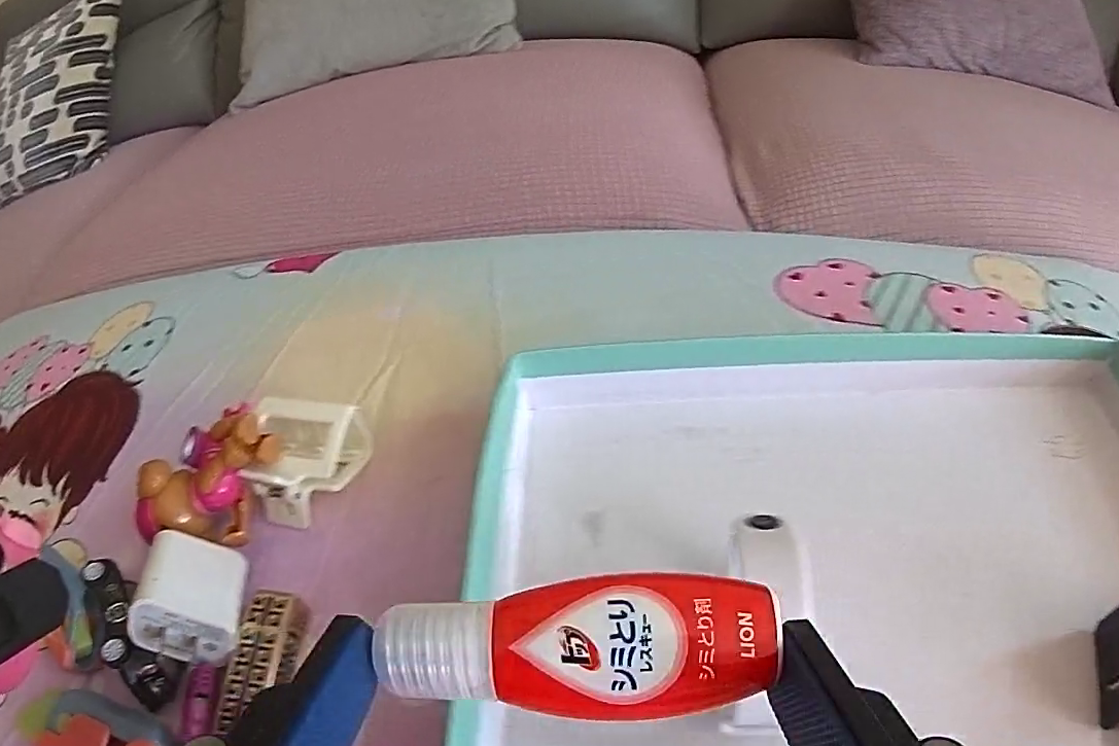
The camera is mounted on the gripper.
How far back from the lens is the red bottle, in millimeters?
105 mm, roughly.

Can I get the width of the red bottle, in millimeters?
I'd say 25 mm.

